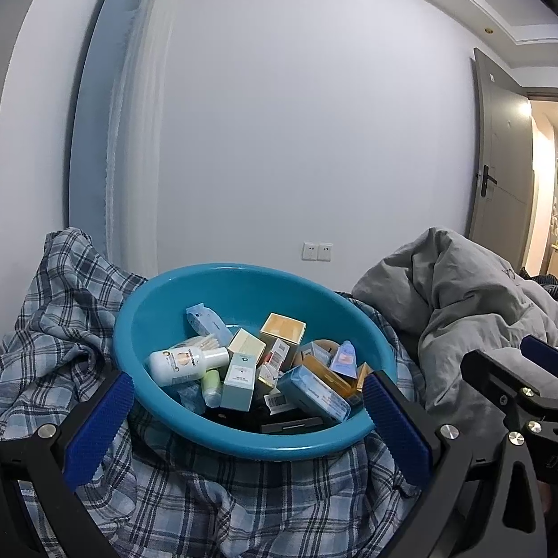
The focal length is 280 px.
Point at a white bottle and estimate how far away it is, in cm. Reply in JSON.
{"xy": [187, 360], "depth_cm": 28.1}
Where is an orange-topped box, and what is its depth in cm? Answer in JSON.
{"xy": [283, 330], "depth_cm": 38.9}
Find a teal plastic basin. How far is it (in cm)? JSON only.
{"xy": [160, 299], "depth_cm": 37.2}
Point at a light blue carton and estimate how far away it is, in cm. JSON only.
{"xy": [312, 391], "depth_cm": 25.2}
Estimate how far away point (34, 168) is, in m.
0.465
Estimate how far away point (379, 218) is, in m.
1.401
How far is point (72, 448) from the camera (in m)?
0.060
